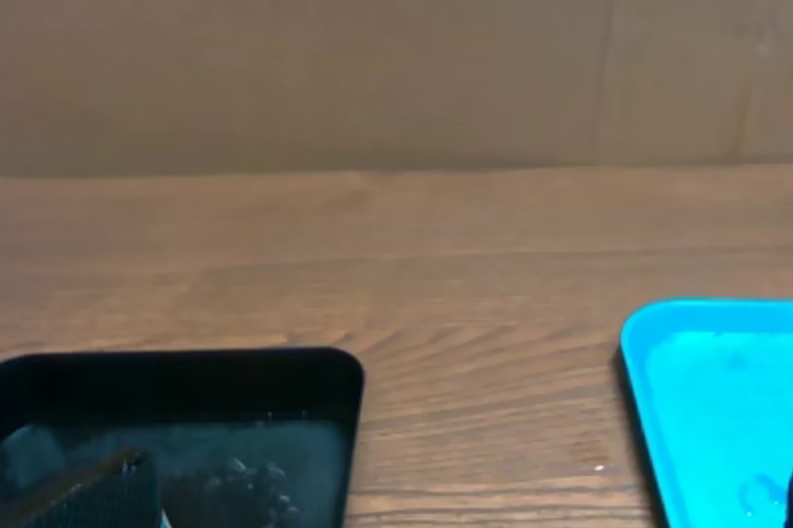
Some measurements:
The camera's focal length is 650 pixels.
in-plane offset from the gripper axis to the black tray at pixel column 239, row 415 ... left by 11.9 centimeters; down by 14.7 centimeters
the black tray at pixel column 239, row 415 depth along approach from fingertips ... 18.9 centimeters
